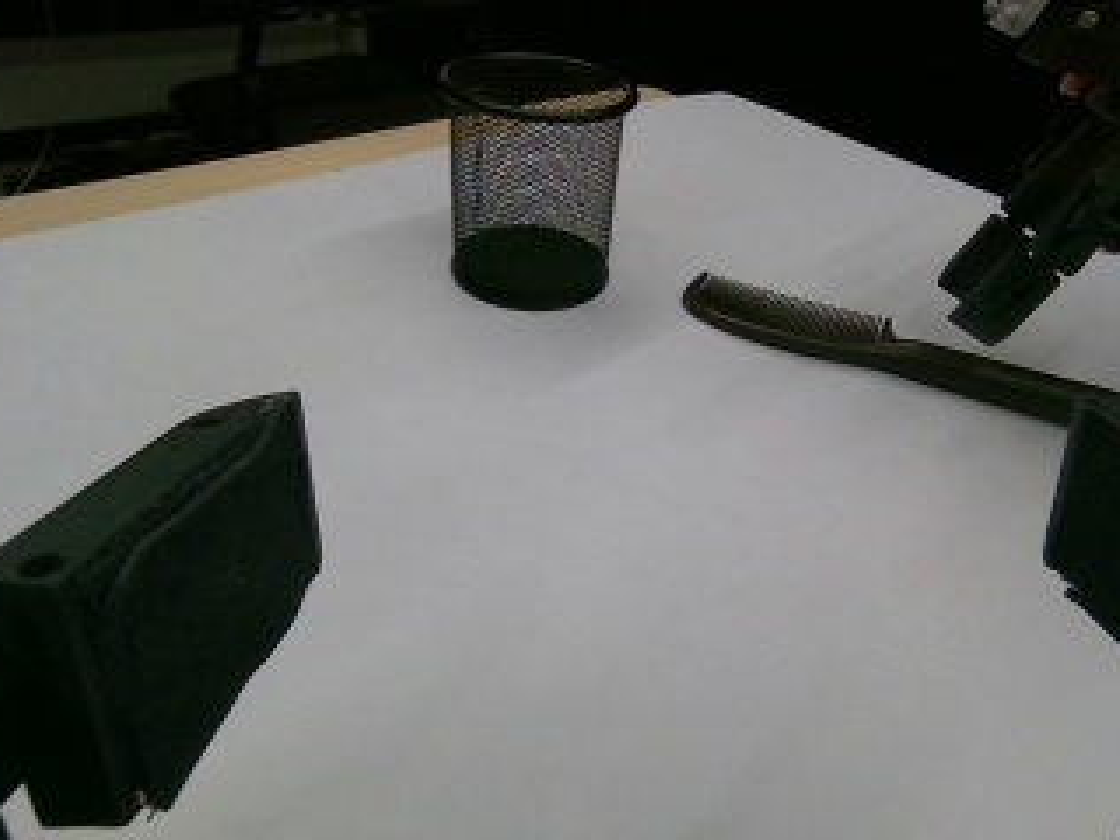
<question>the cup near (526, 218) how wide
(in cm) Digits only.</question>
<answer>7.5</answer>
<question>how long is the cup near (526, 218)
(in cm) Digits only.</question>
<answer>12.8</answer>
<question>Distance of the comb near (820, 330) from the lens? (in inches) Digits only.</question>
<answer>15.1</answer>
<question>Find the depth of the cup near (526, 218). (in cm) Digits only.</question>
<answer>34.9</answer>
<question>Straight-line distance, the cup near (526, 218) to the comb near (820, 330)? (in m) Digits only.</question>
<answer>0.155</answer>
